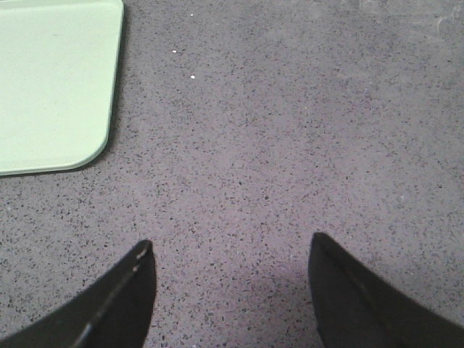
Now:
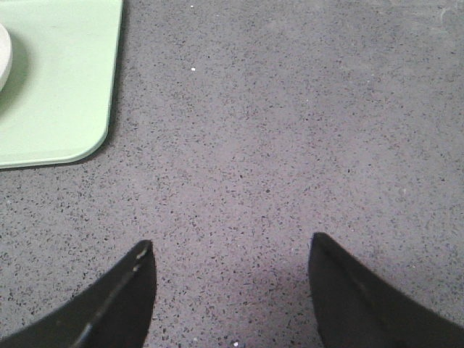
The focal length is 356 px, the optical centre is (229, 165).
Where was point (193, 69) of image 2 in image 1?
[192, 77]
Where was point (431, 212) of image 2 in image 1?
[429, 219]
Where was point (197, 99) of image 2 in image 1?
[197, 107]
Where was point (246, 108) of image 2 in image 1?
[245, 115]
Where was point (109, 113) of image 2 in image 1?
[109, 120]
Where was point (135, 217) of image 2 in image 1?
[134, 223]
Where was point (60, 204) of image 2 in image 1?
[60, 211]
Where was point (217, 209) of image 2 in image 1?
[216, 215]
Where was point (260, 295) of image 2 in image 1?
[259, 302]
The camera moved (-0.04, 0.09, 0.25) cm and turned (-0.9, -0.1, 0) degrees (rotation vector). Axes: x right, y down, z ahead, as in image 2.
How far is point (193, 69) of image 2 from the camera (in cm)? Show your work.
In image 1: (192, 77)
Lens distortion: small
Corrected for the turn = (192, 77) rotated by (0.9, 0.1, 0) degrees = (192, 71)
Parallax in y = 71 - 69 = 2 px, too small to triangulate
Depth by eye ≈ 38.5 cm
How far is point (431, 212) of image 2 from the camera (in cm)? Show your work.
In image 1: (429, 219)
Lens distortion: small
Corrected for the turn = (429, 219) rotated by (0.9, 0.1, 0) degrees = (429, 213)
Parallax in x = 429 - 431 = -2 px, too small to triangulate
Depth by eye ≈ 28.7 cm
